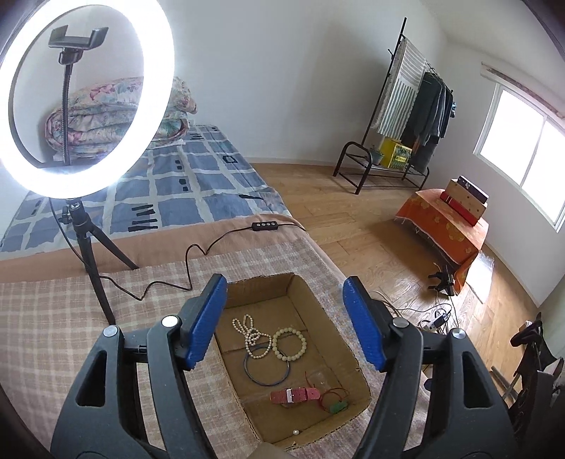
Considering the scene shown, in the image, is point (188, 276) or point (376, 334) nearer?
point (376, 334)

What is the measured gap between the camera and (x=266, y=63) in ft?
4.042

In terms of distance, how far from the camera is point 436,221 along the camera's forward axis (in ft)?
4.131

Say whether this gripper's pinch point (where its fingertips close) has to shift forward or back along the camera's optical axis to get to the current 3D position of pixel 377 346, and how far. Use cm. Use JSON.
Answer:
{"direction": "back", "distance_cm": 6.4}

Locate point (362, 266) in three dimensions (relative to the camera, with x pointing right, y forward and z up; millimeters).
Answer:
(404, 1053, -223)

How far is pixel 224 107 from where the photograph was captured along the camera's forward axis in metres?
1.327

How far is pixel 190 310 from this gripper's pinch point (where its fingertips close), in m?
0.063

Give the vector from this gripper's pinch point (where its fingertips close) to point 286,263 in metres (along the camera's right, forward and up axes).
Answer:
(0.008, 0.350, -0.055)

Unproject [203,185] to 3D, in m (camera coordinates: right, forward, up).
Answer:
(-0.266, 0.684, 0.123)

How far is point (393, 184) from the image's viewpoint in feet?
7.696

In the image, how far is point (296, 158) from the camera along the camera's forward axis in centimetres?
192.3

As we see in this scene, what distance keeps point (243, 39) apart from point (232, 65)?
0.672 ft

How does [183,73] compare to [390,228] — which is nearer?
[183,73]

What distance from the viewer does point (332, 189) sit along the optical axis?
5.597ft

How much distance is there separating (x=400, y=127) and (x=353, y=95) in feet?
1.795

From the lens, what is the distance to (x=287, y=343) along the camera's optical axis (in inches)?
12.68

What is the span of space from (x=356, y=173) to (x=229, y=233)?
189.5 cm

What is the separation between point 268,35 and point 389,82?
100.2 cm

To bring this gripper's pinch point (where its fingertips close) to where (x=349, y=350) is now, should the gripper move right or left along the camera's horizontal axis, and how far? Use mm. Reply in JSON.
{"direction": "right", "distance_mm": 98}

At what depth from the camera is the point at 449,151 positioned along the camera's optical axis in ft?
7.513

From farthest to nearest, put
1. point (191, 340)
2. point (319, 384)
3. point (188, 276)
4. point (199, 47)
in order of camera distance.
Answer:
point (199, 47) > point (188, 276) > point (319, 384) > point (191, 340)

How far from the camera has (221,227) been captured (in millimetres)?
518

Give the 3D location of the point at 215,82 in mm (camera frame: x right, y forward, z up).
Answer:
(-447, 1176, 925)

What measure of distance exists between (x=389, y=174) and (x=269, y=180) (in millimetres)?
1770

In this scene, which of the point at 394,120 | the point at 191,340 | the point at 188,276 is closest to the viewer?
the point at 191,340

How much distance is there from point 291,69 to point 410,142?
59.11 inches

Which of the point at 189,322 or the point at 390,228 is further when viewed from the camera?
the point at 390,228
